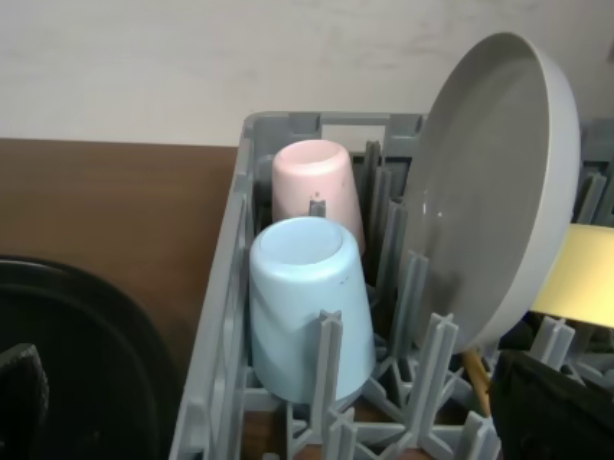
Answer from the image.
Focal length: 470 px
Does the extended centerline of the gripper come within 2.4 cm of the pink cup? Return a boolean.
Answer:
False
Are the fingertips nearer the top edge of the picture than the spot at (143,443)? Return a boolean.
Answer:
True.
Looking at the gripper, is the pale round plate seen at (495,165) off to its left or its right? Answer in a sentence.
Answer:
With respect to the fingers, the pale round plate seen at (495,165) is located on the right.
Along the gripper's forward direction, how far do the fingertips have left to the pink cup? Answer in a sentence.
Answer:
Measured along the approach axis, the fingertips are short of the pink cup by 23.9 cm.
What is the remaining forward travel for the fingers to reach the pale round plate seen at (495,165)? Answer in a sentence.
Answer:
To be level with the pale round plate seen at (495,165), the gripper must still advance 18.4 cm.
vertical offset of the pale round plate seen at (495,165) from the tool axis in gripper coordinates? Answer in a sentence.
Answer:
The gripper's vertical error to the pale round plate seen at (495,165), expressed in its own frame, is 2.3 cm down.
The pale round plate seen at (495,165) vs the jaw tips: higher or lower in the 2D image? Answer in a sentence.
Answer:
In the 2D image, the pale round plate seen at (495,165) appears higher than the jaw tips.
